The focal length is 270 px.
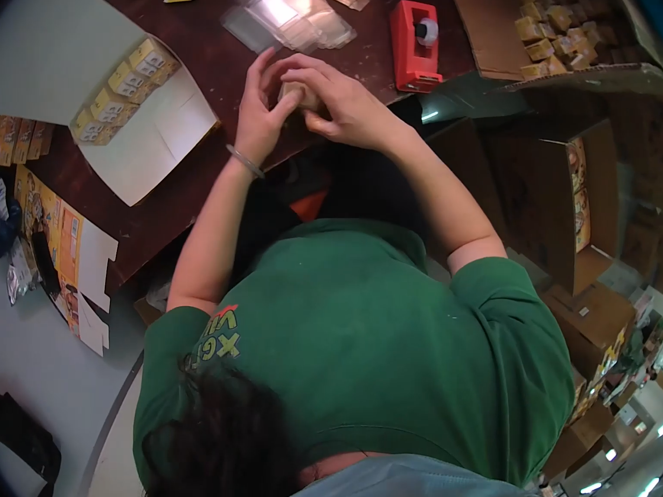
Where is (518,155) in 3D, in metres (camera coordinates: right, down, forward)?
(0.503, -0.249, 0.556)

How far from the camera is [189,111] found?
1.111ft

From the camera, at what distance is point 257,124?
0.28 m

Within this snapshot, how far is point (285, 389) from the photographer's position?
17.7cm

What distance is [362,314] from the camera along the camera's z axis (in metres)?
0.22

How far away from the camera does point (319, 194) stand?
567mm

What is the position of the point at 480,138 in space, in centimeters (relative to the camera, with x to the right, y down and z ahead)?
(40.2, -29.5, 59.1)

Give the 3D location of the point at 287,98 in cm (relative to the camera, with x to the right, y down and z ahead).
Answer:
(-5.2, -17.5, 27.2)

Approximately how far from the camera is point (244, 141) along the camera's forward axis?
0.29 metres

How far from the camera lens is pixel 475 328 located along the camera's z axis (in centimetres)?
19.5

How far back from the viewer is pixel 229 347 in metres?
0.21

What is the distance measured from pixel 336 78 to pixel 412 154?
127 millimetres

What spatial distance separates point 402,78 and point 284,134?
20.8 centimetres

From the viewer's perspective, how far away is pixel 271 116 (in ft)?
0.91

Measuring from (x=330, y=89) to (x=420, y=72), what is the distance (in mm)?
154
